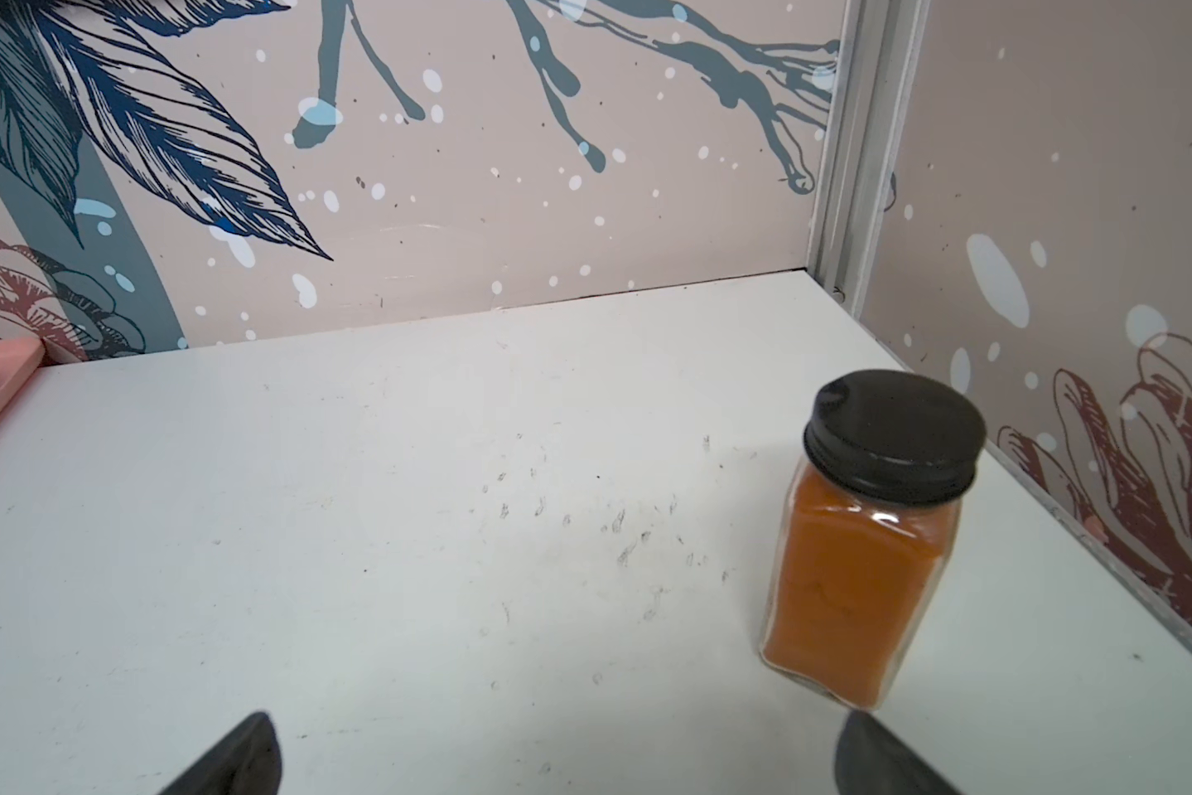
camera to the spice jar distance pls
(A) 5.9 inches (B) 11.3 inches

(A) 5.9 inches

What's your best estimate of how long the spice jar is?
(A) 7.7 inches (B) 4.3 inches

(B) 4.3 inches

